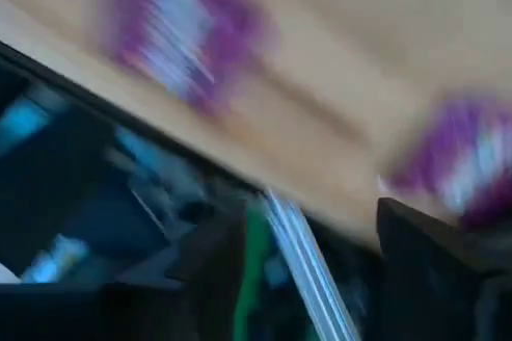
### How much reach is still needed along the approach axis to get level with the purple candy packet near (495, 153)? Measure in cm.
About 7.3 cm along the axis.

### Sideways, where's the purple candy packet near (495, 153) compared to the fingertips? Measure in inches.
Should be 3.9 in right.

